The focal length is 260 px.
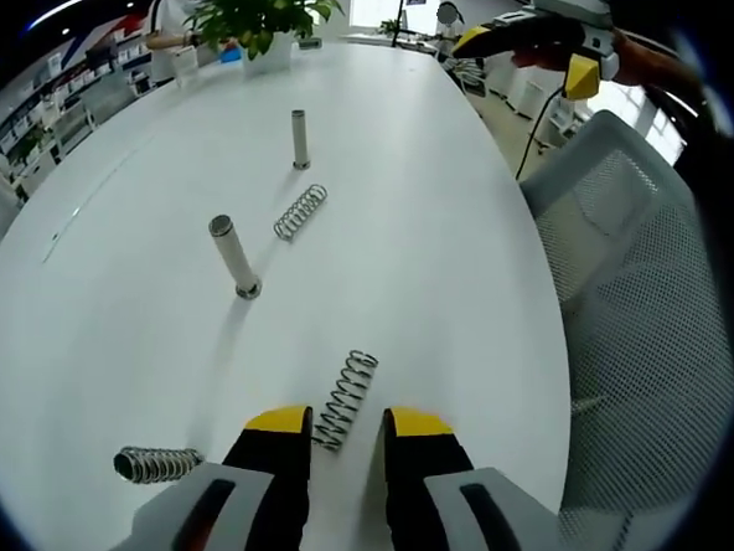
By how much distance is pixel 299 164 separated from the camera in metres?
0.23

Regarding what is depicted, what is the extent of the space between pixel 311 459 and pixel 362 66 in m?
0.87

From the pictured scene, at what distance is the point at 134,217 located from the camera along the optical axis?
0.593 ft

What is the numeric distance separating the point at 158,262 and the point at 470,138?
16.03 inches

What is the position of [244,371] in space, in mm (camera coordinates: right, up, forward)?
(-65, -51, 123)

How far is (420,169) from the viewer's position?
0.25m

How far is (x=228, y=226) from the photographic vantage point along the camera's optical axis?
106 millimetres

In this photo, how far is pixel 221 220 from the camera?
4.17 inches

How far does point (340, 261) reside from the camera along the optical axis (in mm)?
172

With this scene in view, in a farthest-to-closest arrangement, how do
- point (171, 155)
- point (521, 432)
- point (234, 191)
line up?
point (171, 155) > point (234, 191) > point (521, 432)

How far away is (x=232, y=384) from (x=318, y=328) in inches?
2.28

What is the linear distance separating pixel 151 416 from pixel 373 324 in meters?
0.15

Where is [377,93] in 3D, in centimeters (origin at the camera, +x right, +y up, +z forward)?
(2.5, 34.2, 40.8)

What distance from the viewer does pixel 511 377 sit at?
137 millimetres

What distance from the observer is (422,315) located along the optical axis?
0.509 ft

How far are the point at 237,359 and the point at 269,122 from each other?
1.035ft

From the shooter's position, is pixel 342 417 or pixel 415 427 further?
pixel 342 417

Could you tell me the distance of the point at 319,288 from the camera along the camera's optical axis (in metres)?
0.16

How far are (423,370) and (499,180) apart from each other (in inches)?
9.54

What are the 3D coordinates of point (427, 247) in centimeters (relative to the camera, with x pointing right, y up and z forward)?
(4.4, 2.0, 18.7)

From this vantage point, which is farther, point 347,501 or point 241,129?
point 241,129

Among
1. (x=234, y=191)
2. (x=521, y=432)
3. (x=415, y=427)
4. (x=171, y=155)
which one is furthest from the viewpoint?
(x=171, y=155)

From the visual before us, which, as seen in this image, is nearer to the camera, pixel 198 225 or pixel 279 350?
pixel 279 350
